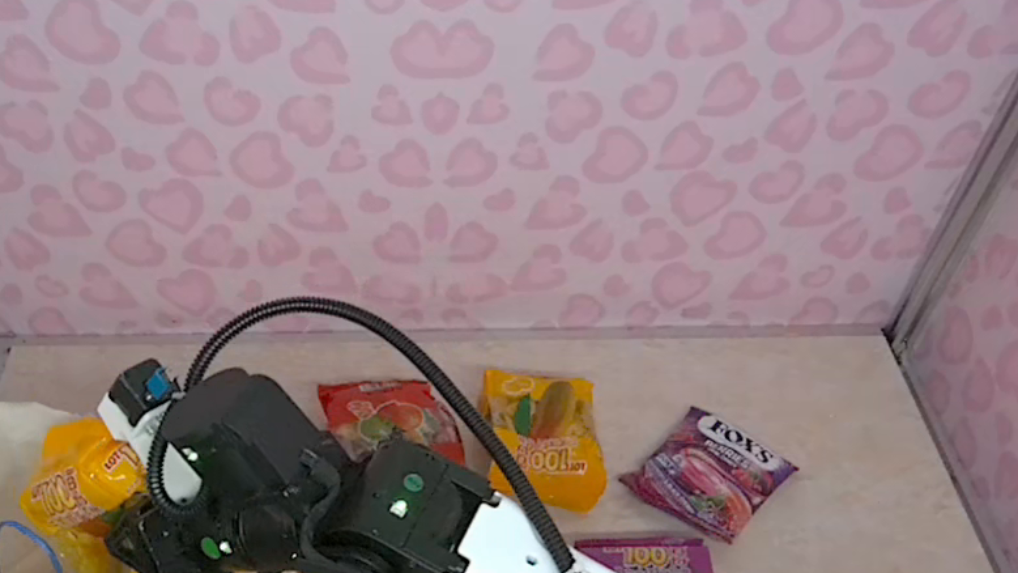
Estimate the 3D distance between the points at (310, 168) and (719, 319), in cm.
56.4
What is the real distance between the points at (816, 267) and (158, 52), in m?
0.81
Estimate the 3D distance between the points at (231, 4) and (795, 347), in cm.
78.3
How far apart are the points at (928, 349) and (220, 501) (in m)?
1.05
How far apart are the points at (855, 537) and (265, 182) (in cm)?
74.8
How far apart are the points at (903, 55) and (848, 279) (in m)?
0.30
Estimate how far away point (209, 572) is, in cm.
61.8
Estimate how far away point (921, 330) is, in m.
1.24
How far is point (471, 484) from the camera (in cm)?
52.3
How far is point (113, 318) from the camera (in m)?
1.24
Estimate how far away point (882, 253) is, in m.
1.19
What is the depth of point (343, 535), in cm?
50.4
